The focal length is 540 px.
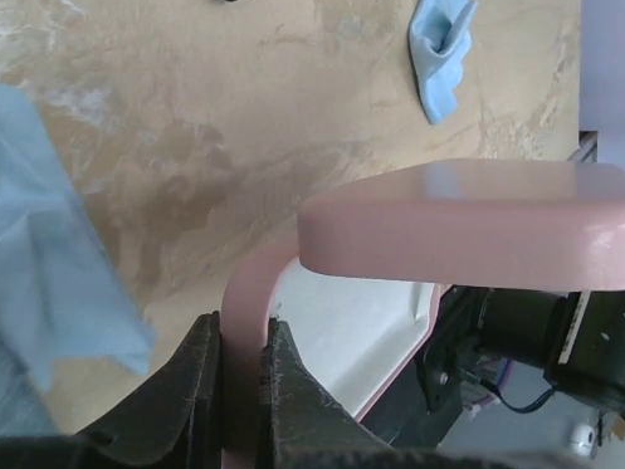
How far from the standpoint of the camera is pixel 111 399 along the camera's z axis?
0.231 meters

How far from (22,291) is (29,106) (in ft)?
0.215

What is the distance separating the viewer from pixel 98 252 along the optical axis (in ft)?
0.687

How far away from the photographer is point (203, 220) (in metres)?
0.251

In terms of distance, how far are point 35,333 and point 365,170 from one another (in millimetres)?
218

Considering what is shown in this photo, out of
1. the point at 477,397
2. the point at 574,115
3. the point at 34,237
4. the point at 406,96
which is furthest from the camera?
the point at 574,115

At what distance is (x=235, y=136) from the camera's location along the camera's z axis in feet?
0.846

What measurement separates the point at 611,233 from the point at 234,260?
0.659 feet

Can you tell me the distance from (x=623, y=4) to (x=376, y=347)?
0.504 metres

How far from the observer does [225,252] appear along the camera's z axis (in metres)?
0.266

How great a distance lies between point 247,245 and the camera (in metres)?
0.276

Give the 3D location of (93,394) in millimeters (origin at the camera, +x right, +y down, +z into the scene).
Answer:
(-94, 68, 224)

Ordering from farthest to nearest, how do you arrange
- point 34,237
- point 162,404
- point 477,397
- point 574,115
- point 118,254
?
point 574,115 > point 477,397 > point 118,254 > point 34,237 > point 162,404

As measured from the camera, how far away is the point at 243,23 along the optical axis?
250mm

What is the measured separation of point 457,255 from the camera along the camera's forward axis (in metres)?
0.098

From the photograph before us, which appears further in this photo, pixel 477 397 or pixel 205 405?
pixel 477 397

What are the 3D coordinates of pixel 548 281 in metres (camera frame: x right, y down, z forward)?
(0.040, 0.008, 0.094)

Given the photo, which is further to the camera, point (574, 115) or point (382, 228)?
point (574, 115)

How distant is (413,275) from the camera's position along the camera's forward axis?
0.102 meters

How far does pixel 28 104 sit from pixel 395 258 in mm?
150

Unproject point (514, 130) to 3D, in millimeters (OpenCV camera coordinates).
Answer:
(179, -93, 495)

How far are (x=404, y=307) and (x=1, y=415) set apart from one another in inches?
6.75

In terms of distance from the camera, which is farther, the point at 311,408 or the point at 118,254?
the point at 118,254
